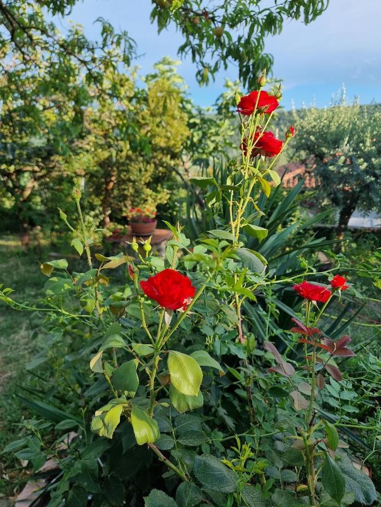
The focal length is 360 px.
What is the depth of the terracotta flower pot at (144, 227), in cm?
447.7
